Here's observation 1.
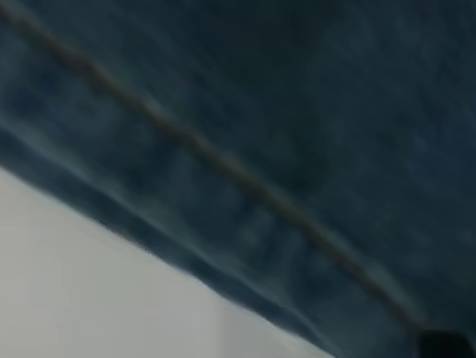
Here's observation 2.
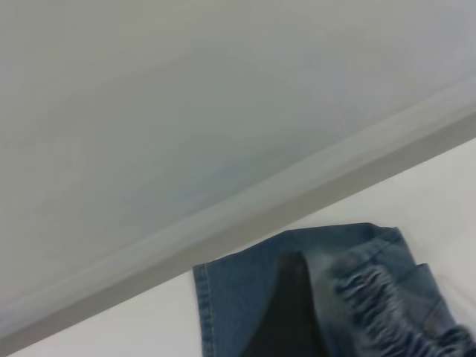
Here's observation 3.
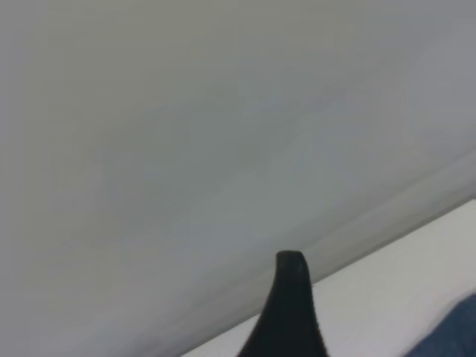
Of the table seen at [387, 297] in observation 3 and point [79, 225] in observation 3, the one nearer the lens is point [79, 225] in observation 3.
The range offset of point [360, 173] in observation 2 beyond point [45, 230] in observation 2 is 15.4 centimetres.
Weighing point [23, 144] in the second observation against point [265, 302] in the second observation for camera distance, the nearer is point [23, 144] in the second observation.
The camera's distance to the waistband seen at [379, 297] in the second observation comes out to 55.0 centimetres.
